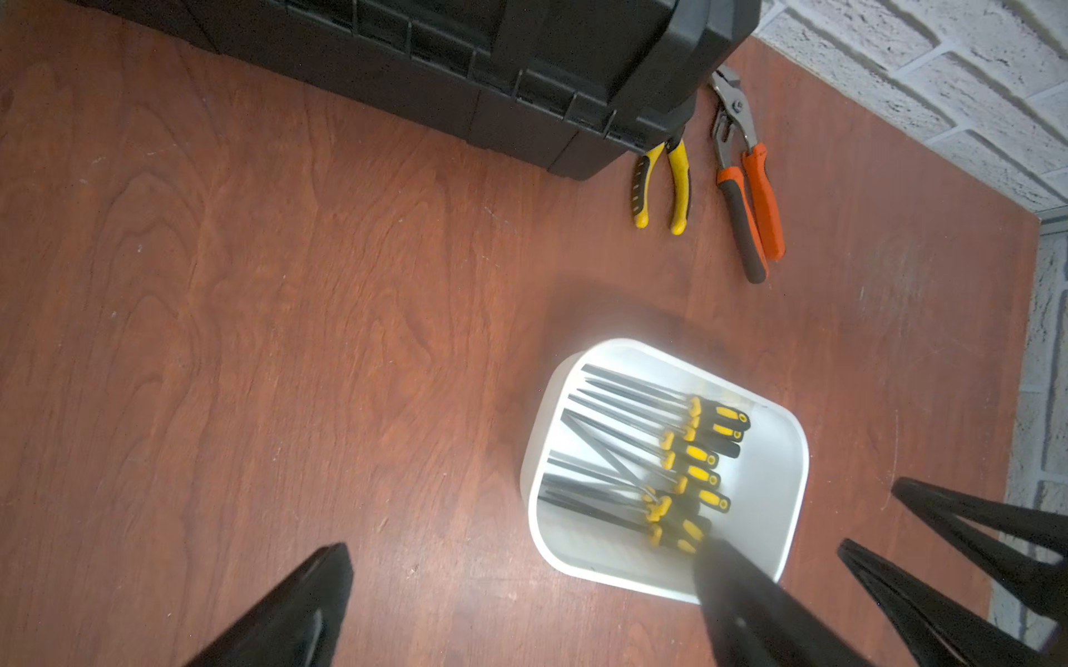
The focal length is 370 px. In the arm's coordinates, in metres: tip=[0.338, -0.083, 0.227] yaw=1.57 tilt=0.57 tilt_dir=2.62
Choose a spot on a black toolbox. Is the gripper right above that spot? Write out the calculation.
Black toolbox: at (565, 84)
Spot straight below the gripper: (443, 416)
Error right in the picture ≈ 0.056 m
Error up in the picture ≈ 0.189 m
Picture right, in the arm's axes = (cos(yaw), sin(yaw)) = (cos(1.57), sin(1.57)) = (0.001, 1.000)
Picture up, in the arm's axes = (-sin(yaw), cos(yaw)) = (-1.000, 0.001)
Move = error right × picture right + error up × picture up = 0.056 × (0.001, 1.000) + 0.189 × (-1.000, 0.001) = (-0.189, 0.056) m
Goal = tip + move = (0.338, -0.083) + (-0.189, 0.056) = (0.149, -0.027) m
Distance to move = √((-0.189)² + 0.056²) = 0.197 m
Lined up (within 0.02 m)? 0.197 ≥ 0.02, so no
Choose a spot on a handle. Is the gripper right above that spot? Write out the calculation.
Handle: at (765, 204)
Spot straight below the gripper: (443, 416)
Error right in the picture ≈ 0.321 m
Error up in the picture ≈ 0.187 m
Picture right, in the arm's axes = (cos(yaw), sin(yaw)) = (cos(1.57), sin(1.57)) = (0.001, 1.000)
Picture up, in the arm's axes = (-sin(yaw), cos(yaw)) = (-1.000, 0.001)
Move = error right × picture right + error up × picture up = 0.321 × (0.001, 1.000) + 0.187 × (-1.000, 0.001) = (-0.187, 0.321) m
Goal = tip + move = (0.338, -0.083) + (-0.187, 0.321) = (0.151, 0.238) m
Distance to move = √((-0.187)² + 0.321²) = 0.371 m
Lined up (within 0.02 m)? 0.371 ≥ 0.02, so no
